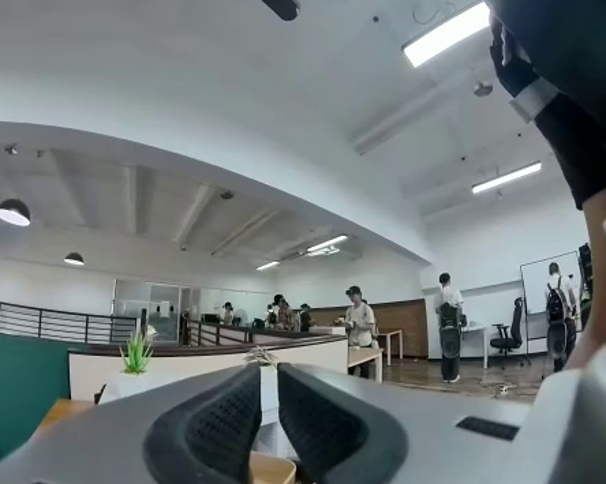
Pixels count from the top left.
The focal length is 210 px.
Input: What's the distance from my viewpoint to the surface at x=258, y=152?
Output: Roughly 1.63 metres
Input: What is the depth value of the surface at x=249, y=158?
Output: Roughly 1.54 metres
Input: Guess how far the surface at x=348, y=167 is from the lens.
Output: Roughly 2.65 metres
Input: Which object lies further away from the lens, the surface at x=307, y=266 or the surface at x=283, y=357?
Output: The surface at x=307, y=266
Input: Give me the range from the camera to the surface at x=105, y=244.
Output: Roughly 4.32 metres
